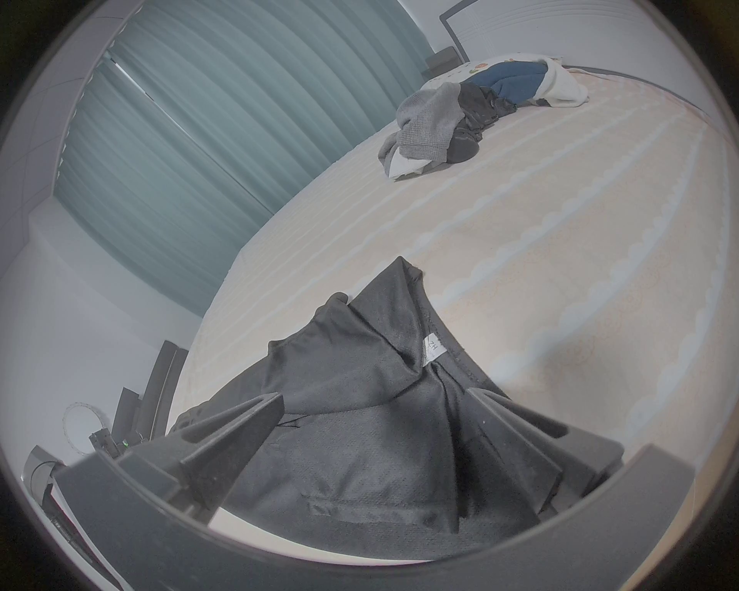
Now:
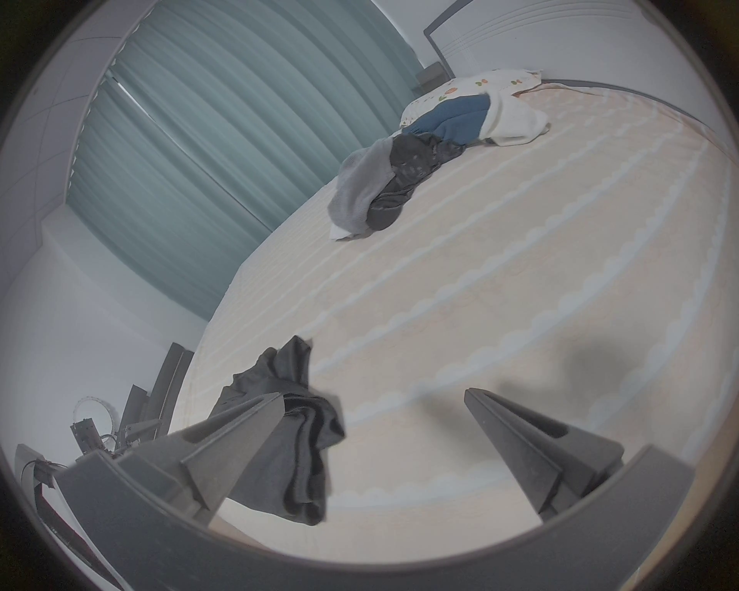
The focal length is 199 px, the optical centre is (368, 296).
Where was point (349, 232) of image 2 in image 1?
[426, 161]
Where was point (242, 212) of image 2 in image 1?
[243, 195]
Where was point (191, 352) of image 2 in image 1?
[185, 350]
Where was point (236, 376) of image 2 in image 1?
[274, 345]
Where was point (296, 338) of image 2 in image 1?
[402, 259]
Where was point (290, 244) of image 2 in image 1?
[314, 208]
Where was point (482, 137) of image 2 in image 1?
[536, 98]
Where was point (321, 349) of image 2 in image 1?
[447, 268]
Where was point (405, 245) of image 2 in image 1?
[510, 165]
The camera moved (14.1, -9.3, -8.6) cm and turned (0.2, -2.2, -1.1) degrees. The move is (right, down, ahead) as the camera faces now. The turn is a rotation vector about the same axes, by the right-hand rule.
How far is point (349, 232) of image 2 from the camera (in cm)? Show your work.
Match in image 1: (426, 161)
Lens distortion: too large to triangulate
Estimated depth ~ 35.9 cm
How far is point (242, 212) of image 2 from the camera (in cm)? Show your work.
Match in image 1: (243, 195)
Lens distortion: too large to triangulate
Estimated depth ~ 137.6 cm
